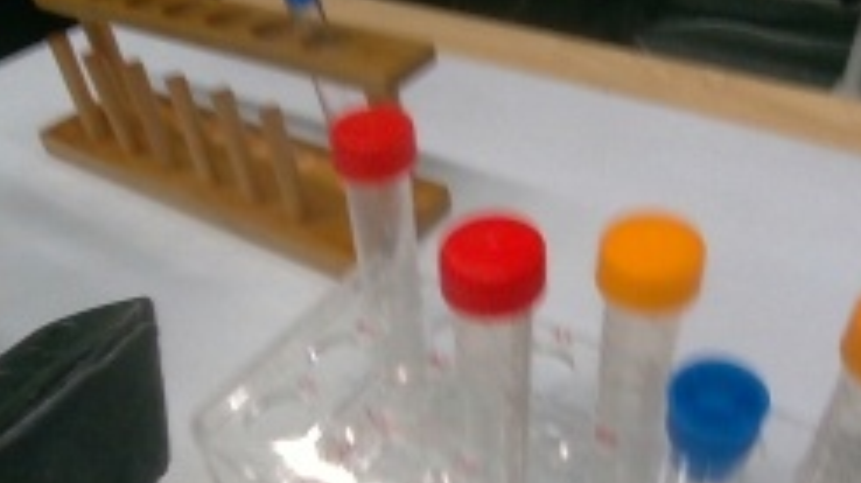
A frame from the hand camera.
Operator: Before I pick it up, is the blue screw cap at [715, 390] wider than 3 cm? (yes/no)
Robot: No.
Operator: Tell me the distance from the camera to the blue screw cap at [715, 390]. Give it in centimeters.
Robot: Looks like 12.7 cm.
